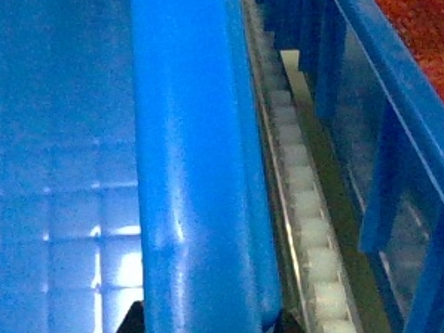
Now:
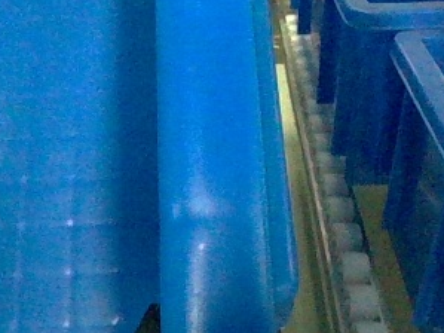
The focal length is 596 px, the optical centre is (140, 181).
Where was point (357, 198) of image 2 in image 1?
[283, 61]
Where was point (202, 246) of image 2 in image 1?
moved
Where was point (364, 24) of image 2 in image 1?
out of view
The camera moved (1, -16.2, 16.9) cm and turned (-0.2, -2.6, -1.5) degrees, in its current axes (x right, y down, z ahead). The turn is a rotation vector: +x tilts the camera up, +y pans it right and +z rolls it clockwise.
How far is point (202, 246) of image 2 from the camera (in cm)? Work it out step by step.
Same point in image 1: it moved, so can't triangulate
Depth: about 8.3 cm
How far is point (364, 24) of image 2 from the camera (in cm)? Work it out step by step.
Same point in image 1: out of view, so can't triangulate
Depth: about 44.8 cm
